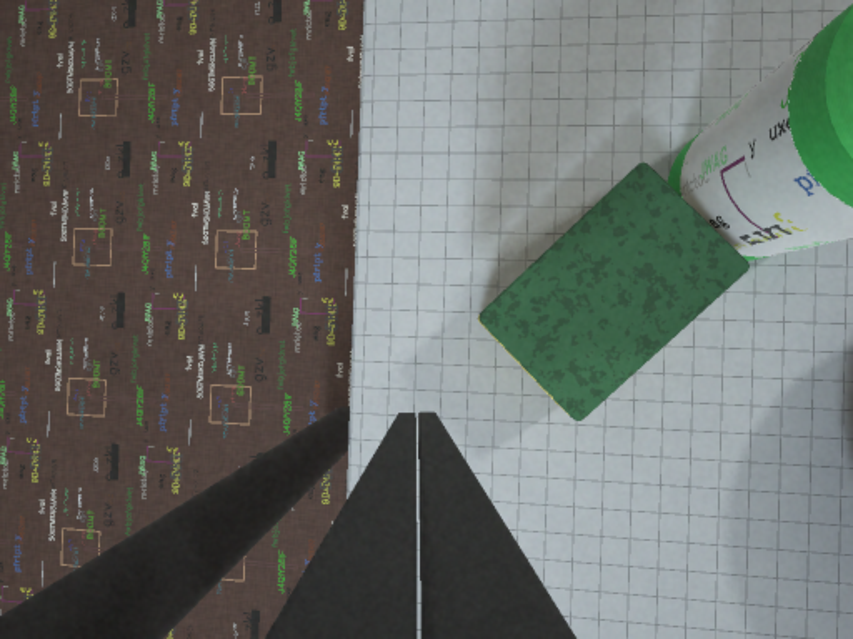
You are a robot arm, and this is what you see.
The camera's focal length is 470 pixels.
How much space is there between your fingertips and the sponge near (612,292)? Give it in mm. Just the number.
97

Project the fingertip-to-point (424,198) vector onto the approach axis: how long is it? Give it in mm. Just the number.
109

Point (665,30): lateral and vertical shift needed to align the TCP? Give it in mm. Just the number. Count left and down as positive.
(-117, -143)

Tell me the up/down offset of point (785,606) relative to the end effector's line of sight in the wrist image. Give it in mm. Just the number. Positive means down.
+111

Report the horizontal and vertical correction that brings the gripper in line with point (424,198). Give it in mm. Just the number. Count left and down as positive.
(-4, -67)

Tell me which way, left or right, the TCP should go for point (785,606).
right

